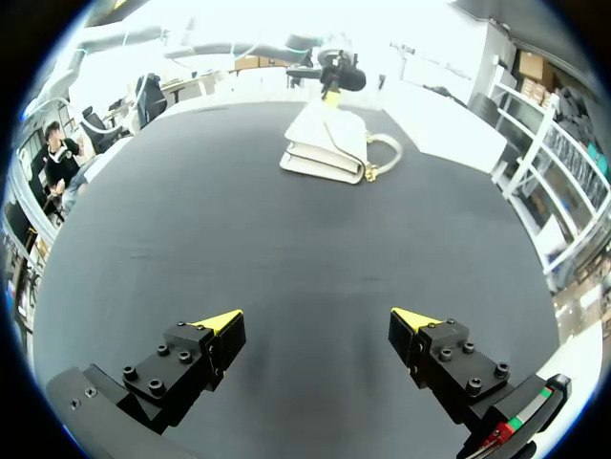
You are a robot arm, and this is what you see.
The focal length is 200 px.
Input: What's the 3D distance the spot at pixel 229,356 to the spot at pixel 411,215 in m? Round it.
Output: About 0.30 meters.
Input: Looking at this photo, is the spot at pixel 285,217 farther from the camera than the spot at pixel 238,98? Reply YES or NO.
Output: NO
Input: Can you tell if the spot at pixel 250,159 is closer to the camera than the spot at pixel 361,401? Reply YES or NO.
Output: NO
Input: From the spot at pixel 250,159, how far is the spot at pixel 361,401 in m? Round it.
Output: It comes to 0.40 meters.
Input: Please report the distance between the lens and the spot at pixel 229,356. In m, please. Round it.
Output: About 0.09 meters from the camera.
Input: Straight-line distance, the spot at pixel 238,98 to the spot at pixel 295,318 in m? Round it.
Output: Just about 0.84 meters.
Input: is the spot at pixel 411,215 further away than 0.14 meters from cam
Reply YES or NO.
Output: YES
